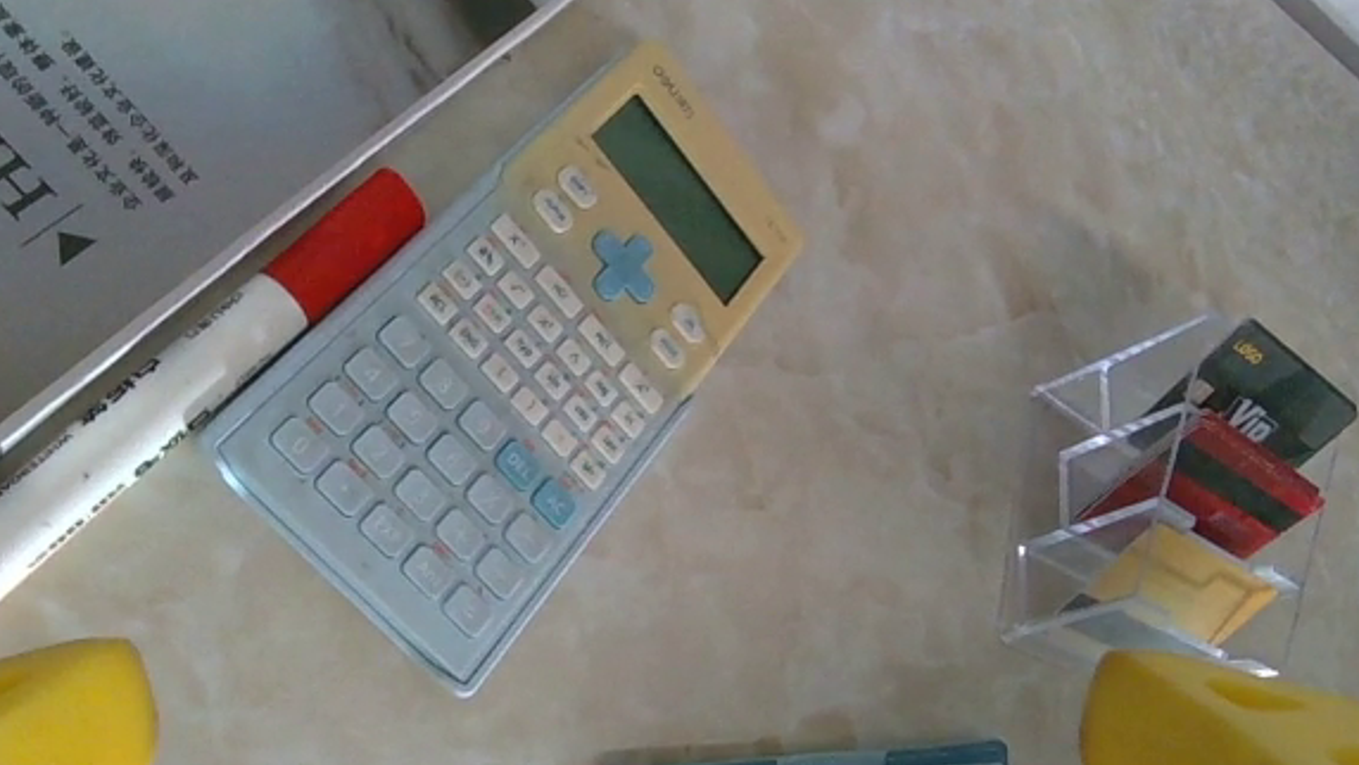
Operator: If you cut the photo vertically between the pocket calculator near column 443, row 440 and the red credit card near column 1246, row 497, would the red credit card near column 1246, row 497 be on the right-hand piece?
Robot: Yes
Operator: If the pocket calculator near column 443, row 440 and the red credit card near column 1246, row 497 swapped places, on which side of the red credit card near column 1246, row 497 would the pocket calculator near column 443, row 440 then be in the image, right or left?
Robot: Right
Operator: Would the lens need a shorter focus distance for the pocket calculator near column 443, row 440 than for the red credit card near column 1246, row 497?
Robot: Yes
